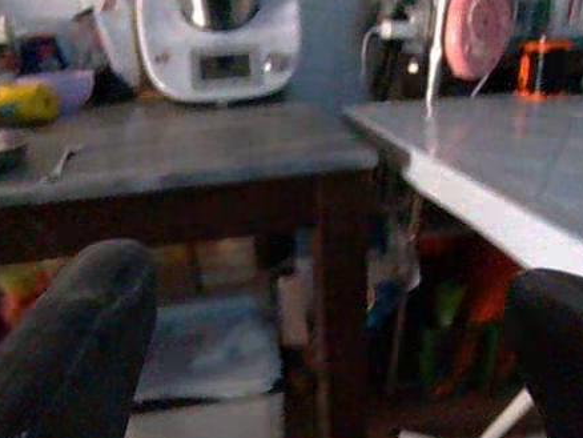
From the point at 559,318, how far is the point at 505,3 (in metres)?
0.893

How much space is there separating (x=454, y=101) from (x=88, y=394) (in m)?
0.882

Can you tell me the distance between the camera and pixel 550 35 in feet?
3.020

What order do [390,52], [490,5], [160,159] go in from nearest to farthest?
[160,159] < [490,5] < [390,52]

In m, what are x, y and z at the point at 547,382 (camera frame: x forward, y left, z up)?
(0.086, -0.042, -0.027)

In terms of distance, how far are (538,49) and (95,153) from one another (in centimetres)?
67.4

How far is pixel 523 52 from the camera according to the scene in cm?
88.0

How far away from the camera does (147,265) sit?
0.095 m

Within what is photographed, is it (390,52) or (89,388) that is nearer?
(89,388)

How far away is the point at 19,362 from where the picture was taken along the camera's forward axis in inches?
2.49

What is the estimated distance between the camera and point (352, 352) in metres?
0.710

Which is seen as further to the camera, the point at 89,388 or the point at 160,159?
the point at 160,159

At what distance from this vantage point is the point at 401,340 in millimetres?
1148

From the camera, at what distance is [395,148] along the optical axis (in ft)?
2.124

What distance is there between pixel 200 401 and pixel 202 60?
0.588 m

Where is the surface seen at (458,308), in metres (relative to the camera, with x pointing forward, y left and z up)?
(1.070, -0.335, -0.179)

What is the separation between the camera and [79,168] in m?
0.603

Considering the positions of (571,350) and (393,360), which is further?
(393,360)

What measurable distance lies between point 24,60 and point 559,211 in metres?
1.015

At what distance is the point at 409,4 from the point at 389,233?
423 mm

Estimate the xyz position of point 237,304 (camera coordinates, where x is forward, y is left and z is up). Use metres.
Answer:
(1.099, 0.110, -0.174)

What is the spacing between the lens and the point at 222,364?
96.6 centimetres

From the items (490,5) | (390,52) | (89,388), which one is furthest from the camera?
(390,52)
